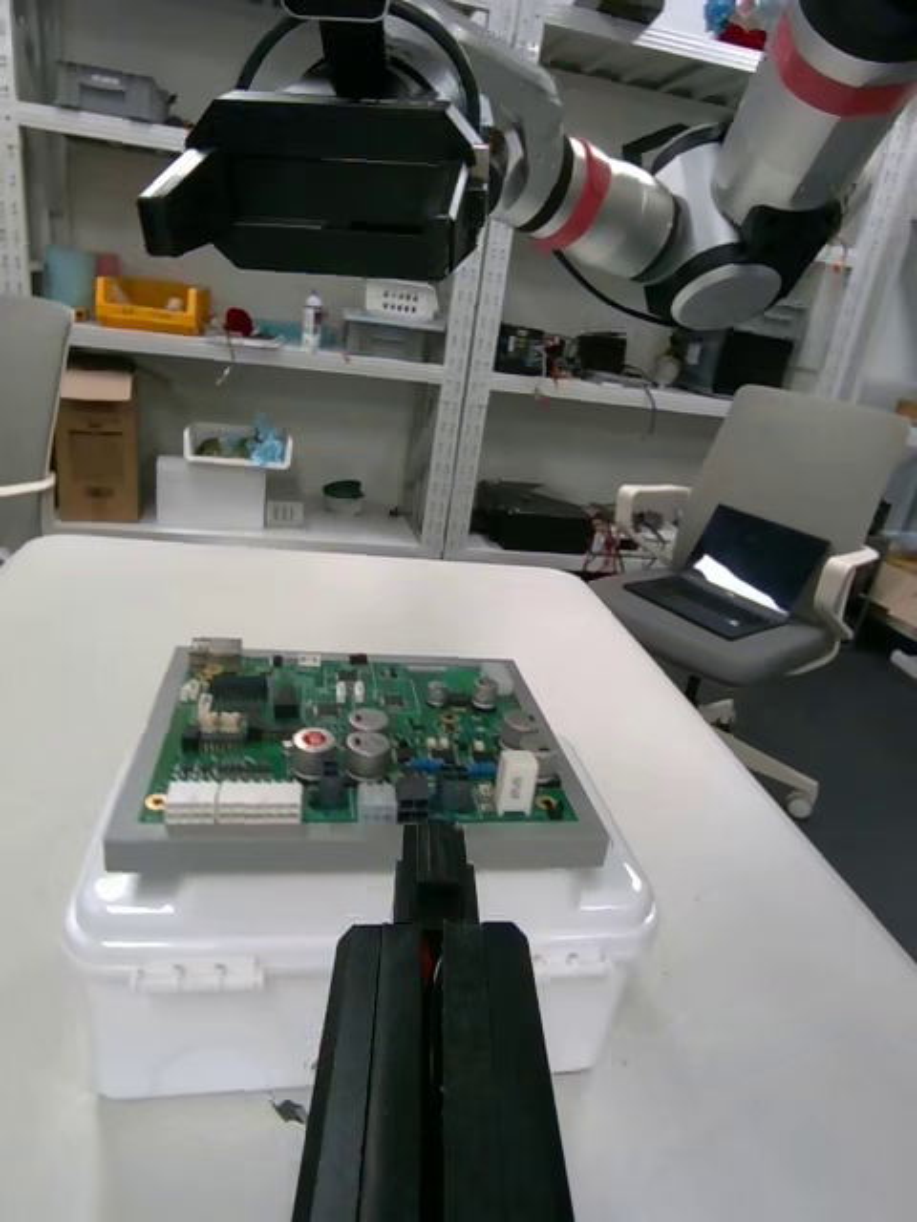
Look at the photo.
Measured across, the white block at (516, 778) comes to 0.016 m.
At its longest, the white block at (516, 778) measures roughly 0.025 m.
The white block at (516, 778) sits 0.304 m from the camera.
